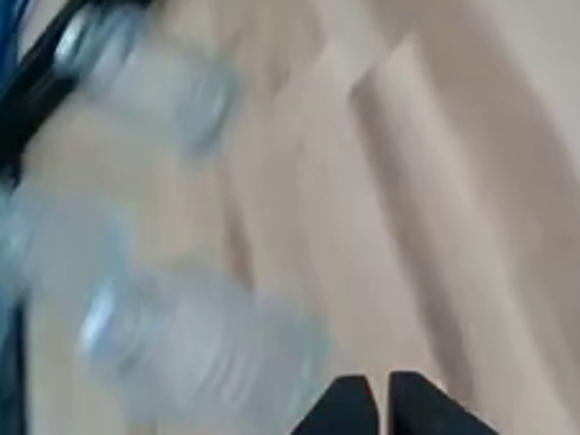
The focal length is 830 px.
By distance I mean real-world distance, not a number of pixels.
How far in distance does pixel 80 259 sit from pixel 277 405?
8.41 inches

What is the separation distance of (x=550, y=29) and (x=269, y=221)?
17.4 centimetres

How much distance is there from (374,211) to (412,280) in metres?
0.05

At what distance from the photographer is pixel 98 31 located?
47.2 cm

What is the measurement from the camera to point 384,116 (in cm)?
41.4

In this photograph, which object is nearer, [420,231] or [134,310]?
[134,310]

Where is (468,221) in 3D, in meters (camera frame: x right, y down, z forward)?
(0.077, 0.002, 0.356)

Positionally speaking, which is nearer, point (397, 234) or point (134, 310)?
point (134, 310)

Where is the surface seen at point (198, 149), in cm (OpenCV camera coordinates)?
(-5.7, -4.2, 52.2)

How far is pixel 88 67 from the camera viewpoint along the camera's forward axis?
0.47 meters

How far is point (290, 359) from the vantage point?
1.212 feet

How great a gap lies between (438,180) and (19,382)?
1.196ft

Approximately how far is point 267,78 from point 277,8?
49mm

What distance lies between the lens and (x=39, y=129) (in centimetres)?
71.5

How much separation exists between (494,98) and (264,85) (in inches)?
6.63

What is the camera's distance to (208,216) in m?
0.49

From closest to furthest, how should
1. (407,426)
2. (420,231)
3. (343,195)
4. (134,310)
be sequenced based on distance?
(407,426), (134,310), (420,231), (343,195)

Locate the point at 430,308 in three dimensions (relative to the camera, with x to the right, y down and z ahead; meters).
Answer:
(0.061, 0.039, 0.355)

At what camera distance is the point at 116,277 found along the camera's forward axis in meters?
0.54

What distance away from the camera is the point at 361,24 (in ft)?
1.48

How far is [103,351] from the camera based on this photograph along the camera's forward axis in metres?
0.35

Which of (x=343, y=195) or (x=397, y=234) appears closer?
(x=397, y=234)

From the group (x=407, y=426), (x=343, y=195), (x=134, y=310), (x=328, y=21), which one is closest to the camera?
(x=407, y=426)
